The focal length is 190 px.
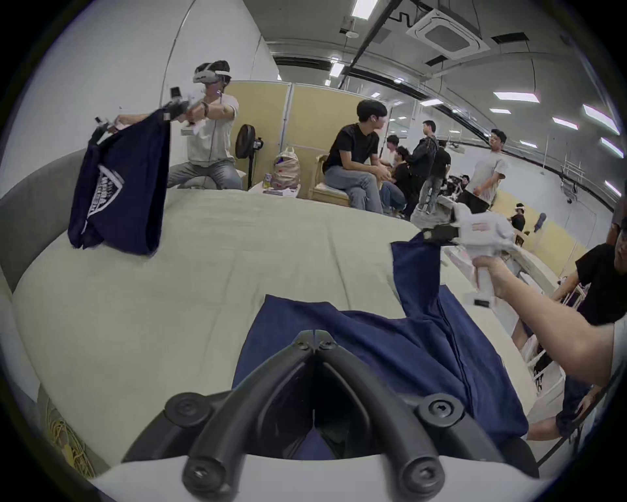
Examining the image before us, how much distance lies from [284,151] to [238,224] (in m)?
1.418

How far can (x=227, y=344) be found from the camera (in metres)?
0.271

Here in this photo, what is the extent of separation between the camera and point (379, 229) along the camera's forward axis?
0.836 meters

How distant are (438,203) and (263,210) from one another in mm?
4248

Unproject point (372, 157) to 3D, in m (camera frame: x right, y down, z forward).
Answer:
(0.537, -0.858, 1.489)

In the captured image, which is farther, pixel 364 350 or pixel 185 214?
pixel 185 214

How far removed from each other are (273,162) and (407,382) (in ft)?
6.375

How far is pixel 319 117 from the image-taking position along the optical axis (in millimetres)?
1557

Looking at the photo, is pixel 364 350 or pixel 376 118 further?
pixel 376 118

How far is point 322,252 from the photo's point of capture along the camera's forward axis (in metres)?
0.565

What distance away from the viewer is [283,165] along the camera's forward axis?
1651 millimetres

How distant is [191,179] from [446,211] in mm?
4484

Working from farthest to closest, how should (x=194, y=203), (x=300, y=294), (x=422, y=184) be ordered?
(x=422, y=184) → (x=194, y=203) → (x=300, y=294)

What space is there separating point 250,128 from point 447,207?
4037 mm

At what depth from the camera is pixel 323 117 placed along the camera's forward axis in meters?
1.560

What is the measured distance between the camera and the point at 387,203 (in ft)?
9.073

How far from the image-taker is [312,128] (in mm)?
1626

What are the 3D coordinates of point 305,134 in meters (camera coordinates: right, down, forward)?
(-0.082, -1.202, 1.661)

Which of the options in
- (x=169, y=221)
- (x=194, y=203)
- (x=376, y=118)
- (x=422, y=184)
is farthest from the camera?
(x=422, y=184)

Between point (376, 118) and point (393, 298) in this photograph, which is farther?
point (376, 118)

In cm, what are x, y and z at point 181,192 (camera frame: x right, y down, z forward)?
(-75.3, -34.0, 85.0)

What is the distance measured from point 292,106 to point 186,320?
1994 mm

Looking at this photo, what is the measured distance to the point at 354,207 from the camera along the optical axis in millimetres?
1358
